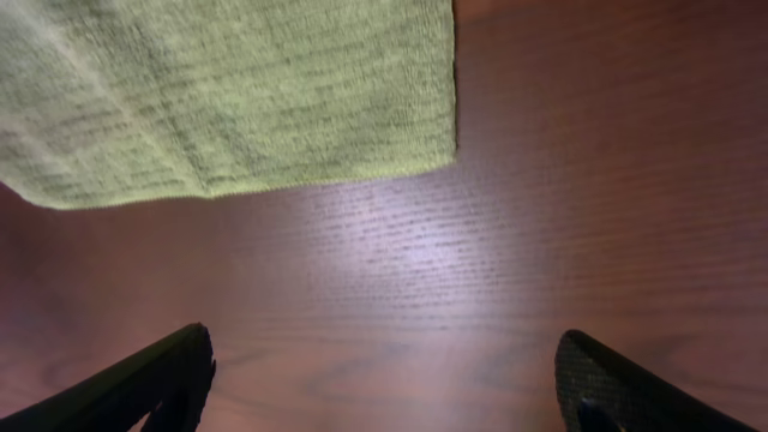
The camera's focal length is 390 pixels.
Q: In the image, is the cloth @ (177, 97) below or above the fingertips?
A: above
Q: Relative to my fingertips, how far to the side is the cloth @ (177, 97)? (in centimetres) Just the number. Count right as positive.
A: -10.7
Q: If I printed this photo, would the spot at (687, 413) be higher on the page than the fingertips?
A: no
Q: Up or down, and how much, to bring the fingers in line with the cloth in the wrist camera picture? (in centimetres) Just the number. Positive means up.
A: 4.3
